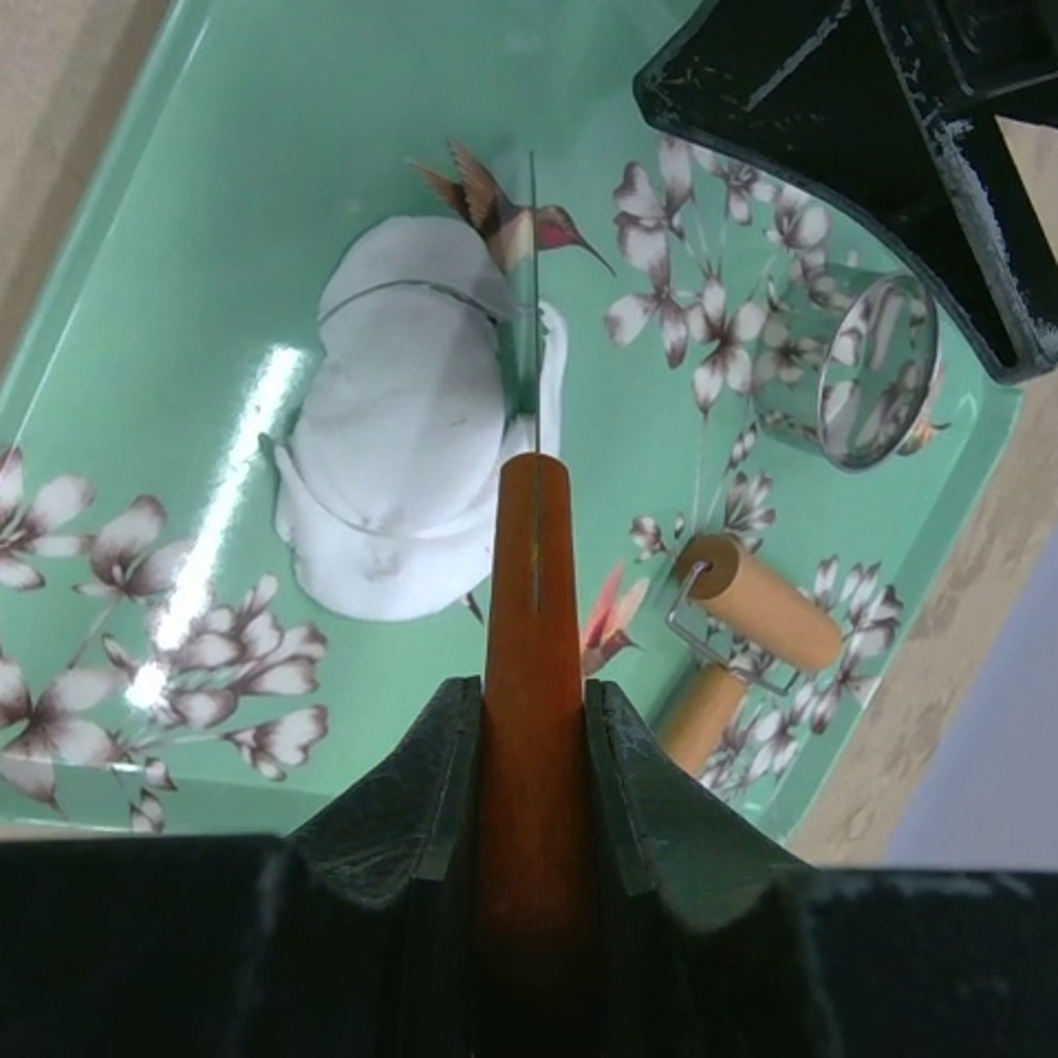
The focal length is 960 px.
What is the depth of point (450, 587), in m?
0.313
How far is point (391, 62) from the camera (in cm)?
25.0
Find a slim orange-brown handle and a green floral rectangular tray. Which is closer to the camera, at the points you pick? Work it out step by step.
Slim orange-brown handle: pixel (536, 948), depth ≈ 9.5 cm
Green floral rectangular tray: pixel (126, 688), depth ≈ 27.3 cm
Compare the depths: 9.5 < 27.3
Answer: slim orange-brown handle
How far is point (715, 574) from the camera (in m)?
0.382
